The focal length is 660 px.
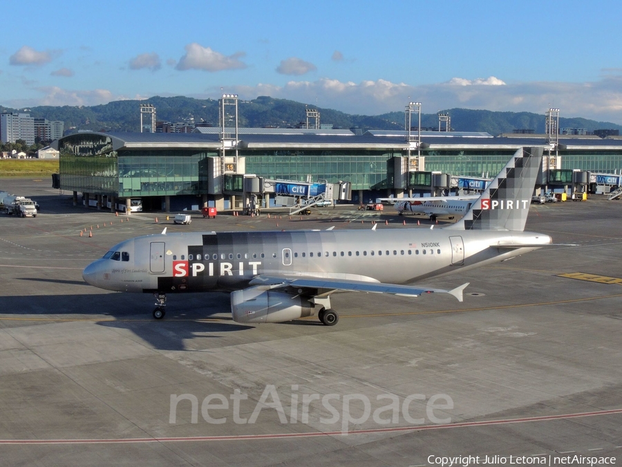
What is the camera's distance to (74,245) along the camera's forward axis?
232ft

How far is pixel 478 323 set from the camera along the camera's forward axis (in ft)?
124

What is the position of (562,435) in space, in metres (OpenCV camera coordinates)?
(8.34, 6.70, 21.97)

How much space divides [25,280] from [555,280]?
4088 cm

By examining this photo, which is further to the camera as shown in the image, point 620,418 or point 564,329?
point 564,329

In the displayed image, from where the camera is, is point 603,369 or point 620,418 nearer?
point 620,418

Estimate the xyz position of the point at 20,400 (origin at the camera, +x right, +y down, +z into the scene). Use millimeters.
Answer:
(-11194, 6442, 25500)

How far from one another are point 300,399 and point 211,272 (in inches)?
581

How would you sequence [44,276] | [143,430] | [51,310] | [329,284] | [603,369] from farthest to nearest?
[44,276] → [51,310] → [329,284] → [603,369] → [143,430]

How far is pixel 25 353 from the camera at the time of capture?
32.0m

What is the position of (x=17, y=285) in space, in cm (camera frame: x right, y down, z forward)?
(-2180, 385, 4919)

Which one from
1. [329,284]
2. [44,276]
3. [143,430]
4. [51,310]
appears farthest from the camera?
[44,276]

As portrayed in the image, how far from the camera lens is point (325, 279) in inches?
1457

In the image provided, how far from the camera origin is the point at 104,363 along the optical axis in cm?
3030

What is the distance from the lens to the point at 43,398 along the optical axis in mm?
25812

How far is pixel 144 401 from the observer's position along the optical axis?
25.3 meters

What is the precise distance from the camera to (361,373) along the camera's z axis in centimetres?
2867

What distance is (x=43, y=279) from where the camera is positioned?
5159 cm

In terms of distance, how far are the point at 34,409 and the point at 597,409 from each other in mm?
20818

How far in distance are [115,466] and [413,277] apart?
24.6 meters

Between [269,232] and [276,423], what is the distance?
61.5ft

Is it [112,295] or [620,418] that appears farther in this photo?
[112,295]

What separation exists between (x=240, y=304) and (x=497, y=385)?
13674 mm
